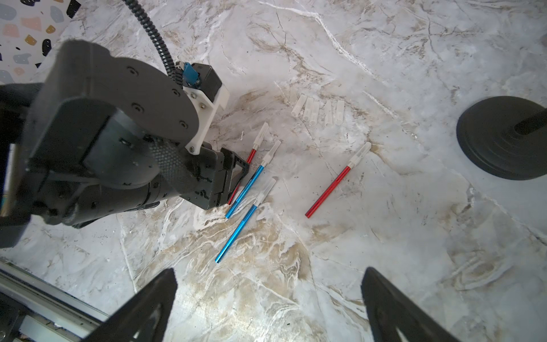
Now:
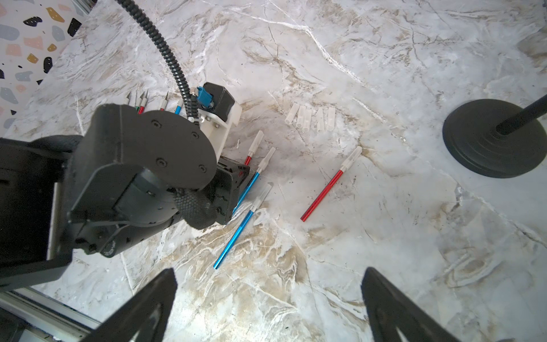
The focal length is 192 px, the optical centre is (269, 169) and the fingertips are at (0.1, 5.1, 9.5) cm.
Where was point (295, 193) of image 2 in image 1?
[300, 189]
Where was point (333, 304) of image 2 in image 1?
[336, 303]
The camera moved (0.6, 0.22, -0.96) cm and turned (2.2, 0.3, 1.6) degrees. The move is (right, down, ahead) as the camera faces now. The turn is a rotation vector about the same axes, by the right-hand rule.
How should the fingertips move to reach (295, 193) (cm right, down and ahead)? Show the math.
In image 1: (300, 189)
Lens distortion: small
Without the rotation = (300, 189) rotated by (-2.2, -0.3, -1.6) degrees = (300, 196)
Shift in x = 300 - 295 = 5 px, too small to triangulate
Depth by eye ≈ 30.4 cm
Right of the camera ≈ 4.1 cm
Down from the camera ≈ 3.5 cm
From the fingertips = (right, down, depth) - fingertips = (4.1, 3.5, 30.4) - (0.1, 5.1, 9.5) = (4.0, -1.6, 20.9) cm
Between the fingers? no
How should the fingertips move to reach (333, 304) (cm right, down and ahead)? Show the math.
In image 1: (336, 303)
Lens distortion: small
Without the rotation = (336, 303) rotated by (-2.2, -0.3, -1.6) degrees = (341, 312)
Shift in x = 341 - 333 = 8 px, too small to triangulate
Depth by eye ≈ 24.8 cm
Right of the camera ≈ 8.3 cm
Down from the camera ≈ 16.3 cm
From the fingertips = (right, down, depth) - fingertips = (8.3, 16.3, 24.8) - (0.1, 5.1, 9.5) = (8.2, 11.2, 15.3) cm
Between the fingers? no
